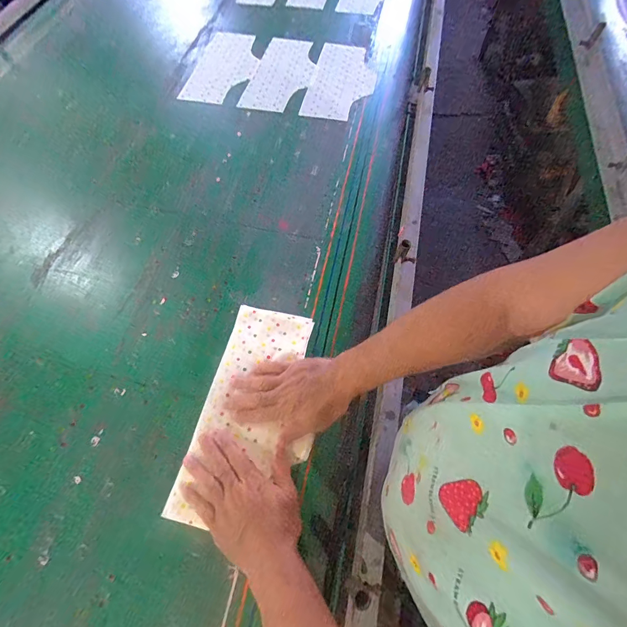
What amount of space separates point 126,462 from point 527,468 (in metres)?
0.52

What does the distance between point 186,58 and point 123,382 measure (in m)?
0.95

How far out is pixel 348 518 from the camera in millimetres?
486

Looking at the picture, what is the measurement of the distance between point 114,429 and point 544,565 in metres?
0.56

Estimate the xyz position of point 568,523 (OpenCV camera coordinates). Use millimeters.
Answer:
(160, 132, 220)

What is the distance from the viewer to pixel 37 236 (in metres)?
0.72

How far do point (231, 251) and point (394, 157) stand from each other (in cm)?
46.0

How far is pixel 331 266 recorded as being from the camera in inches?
26.45

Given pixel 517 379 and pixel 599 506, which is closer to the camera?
pixel 599 506

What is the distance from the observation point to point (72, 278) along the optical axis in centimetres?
67.0

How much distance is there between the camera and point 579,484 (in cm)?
22.3

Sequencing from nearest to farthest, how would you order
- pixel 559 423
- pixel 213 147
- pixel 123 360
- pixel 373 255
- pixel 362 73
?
pixel 559 423, pixel 123 360, pixel 373 255, pixel 213 147, pixel 362 73

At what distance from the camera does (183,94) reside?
0.92 meters

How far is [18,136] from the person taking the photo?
888mm

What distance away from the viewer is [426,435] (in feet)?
1.24

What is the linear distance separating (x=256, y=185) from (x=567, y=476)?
0.72 metres

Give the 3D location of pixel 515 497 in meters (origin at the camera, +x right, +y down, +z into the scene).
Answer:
(0.150, 0.137, 0.261)

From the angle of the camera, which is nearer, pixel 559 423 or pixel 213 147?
pixel 559 423

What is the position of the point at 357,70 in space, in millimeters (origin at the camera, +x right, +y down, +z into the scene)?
(120, -664, 959)

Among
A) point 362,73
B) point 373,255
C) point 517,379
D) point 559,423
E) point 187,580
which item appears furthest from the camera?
point 362,73

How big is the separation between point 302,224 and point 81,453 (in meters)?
0.54

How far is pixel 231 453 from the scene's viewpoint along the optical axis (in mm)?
503

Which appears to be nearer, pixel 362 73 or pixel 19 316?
pixel 19 316
